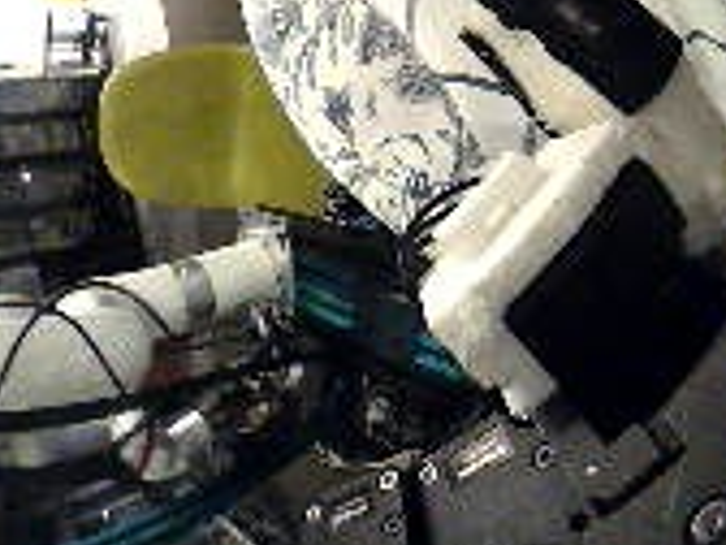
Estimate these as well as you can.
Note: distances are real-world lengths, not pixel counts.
Q: Compute the norm of the vector from the spot at pixel [321, 244] to the spot at pixel [257, 426].
A: 0.343 meters.
Q: Would you say the spot at pixel [257, 426] or the spot at pixel [166, 291] is farther from the camera?
A: The spot at pixel [257, 426].
Q: Estimate, in the real 3D scene, the distance from the spot at pixel [464, 80] to the spot at pixel [166, 291].
A: 0.408 meters.
Q: What is the Euclidean distance between the spot at pixel [187, 261] and the spot at pixel [412, 170]?
A: 0.342 meters.
Q: Are the camera and the spot at pixel [412, 170] less than 0.1 meters apart? True or false?
A: False.
